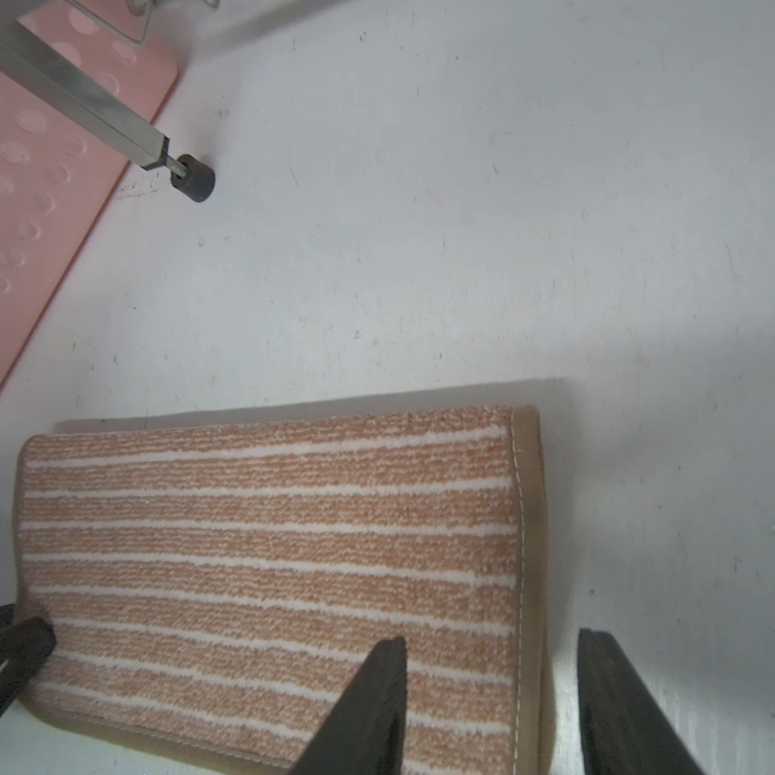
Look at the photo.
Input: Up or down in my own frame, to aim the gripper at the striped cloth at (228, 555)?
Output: Move down.
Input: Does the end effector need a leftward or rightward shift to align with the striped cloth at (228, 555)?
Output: Pretty sure it's left.
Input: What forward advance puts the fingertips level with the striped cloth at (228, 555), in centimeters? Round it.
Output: That'd be 6 centimeters.
